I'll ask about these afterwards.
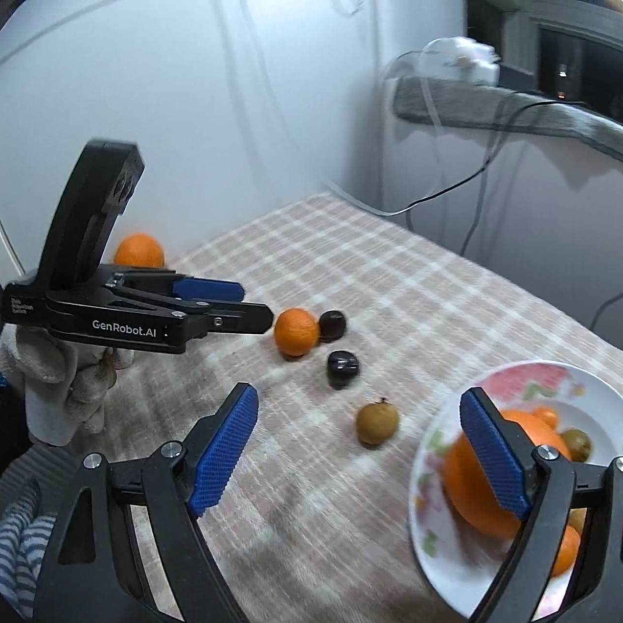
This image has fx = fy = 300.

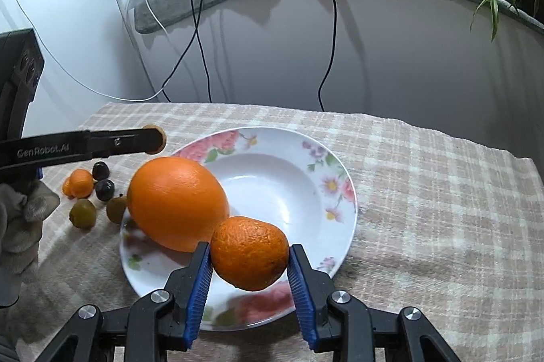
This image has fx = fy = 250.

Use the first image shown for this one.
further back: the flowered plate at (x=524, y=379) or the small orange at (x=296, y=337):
The small orange
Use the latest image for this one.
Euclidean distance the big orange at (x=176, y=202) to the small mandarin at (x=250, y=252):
2.6 in
